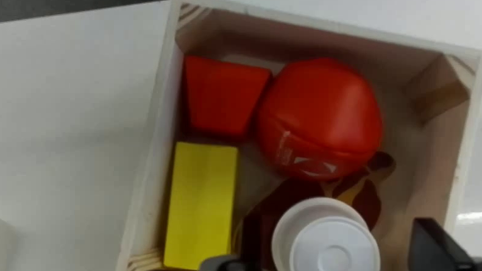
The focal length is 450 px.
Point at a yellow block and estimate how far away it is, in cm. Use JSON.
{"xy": [202, 206], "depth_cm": 21.3}
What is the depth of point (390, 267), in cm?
23.7
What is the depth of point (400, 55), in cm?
19.4
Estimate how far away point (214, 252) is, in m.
0.214
